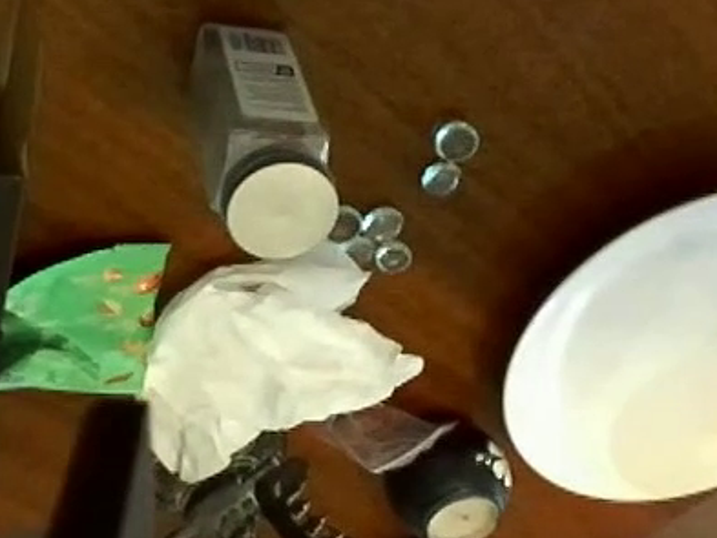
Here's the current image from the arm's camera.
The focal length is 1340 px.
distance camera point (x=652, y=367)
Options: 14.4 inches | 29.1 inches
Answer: 29.1 inches
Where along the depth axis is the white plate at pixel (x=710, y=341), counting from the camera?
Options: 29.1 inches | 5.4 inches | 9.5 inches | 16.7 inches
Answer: 29.1 inches
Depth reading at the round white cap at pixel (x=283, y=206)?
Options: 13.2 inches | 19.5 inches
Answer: 19.5 inches
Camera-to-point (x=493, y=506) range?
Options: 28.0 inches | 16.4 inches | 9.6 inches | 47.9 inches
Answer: 28.0 inches
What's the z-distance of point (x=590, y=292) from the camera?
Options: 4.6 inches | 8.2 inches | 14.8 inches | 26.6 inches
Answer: 26.6 inches
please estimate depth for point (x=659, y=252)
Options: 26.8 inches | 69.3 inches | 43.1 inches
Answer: 26.8 inches
